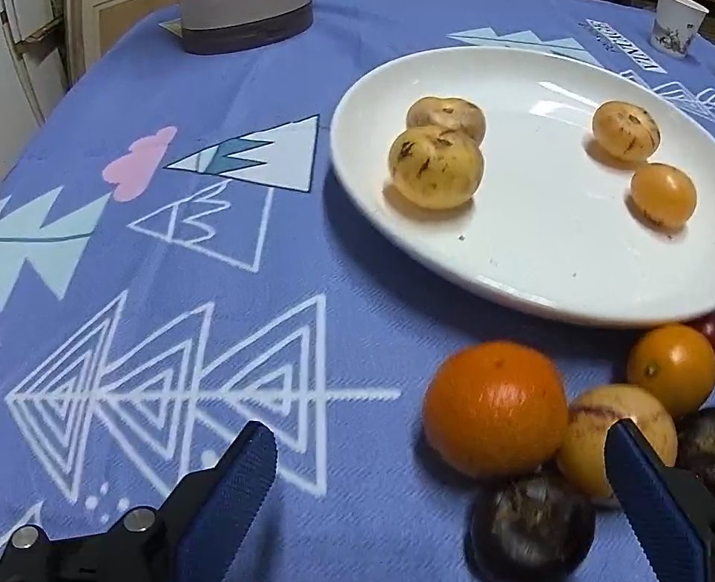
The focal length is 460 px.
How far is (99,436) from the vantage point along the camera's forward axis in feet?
0.54

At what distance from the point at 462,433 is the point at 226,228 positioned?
0.17m

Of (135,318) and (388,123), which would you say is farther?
(388,123)

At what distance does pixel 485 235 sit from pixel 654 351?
10.1cm

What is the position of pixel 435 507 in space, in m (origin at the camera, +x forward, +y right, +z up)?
(0.143, 0.025, -0.075)

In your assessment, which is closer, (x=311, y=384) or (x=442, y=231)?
(x=311, y=384)

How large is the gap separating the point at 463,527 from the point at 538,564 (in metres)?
0.03

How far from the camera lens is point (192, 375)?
18.2 cm

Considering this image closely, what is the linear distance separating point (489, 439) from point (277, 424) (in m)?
0.08

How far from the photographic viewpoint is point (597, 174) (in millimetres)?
247

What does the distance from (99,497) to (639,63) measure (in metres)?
0.60

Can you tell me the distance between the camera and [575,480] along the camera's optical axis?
0.13 m

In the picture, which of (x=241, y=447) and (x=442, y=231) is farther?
(x=442, y=231)

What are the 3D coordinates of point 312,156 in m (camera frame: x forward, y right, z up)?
(0.278, -0.030, 0.084)

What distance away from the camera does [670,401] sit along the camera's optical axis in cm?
13.5

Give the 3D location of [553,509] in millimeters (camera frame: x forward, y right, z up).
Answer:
(119, 58, -68)

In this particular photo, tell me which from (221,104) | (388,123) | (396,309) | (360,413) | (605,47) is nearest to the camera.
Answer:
(360,413)

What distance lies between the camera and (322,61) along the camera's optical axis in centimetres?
38.1

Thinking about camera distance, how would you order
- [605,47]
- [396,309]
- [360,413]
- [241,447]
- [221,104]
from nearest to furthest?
[241,447], [360,413], [396,309], [221,104], [605,47]

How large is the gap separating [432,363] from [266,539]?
94 millimetres

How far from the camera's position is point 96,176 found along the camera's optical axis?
287 millimetres

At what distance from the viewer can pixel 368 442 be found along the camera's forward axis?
161 millimetres

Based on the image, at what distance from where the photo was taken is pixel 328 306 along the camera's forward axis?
0.20 meters
